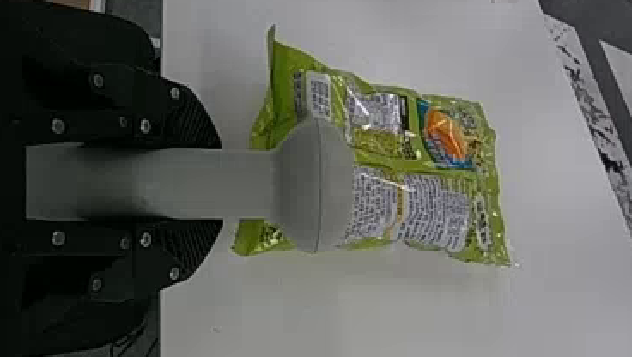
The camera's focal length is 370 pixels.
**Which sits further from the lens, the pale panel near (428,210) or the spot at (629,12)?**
I think the spot at (629,12).

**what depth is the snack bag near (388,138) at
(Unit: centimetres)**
It's about 29.7 centimetres away.

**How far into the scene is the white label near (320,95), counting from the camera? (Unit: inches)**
Its depth is about 10.7 inches.

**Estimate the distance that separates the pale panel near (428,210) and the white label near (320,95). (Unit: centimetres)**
Just about 11.5 centimetres.

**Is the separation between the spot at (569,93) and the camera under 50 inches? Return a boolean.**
true

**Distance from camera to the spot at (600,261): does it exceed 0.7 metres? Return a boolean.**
false

